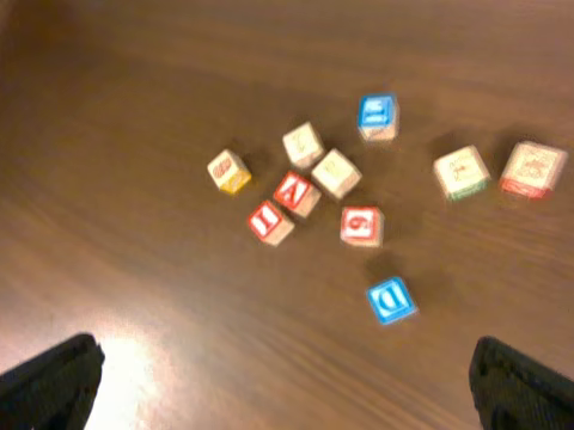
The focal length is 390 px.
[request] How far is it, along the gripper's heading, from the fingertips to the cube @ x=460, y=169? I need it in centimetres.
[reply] 23.4cm
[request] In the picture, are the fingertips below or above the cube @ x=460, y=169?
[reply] Below
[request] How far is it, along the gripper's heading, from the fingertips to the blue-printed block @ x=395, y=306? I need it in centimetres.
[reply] 18.3cm
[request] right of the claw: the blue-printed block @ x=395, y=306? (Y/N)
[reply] Y
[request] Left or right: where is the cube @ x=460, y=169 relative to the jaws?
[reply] Right
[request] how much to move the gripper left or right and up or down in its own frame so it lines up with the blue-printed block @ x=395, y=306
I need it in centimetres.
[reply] Right by 8.9cm / down by 12.7cm
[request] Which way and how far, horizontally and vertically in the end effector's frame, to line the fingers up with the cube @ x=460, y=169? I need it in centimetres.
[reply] Right by 14.4cm / down by 2.8cm
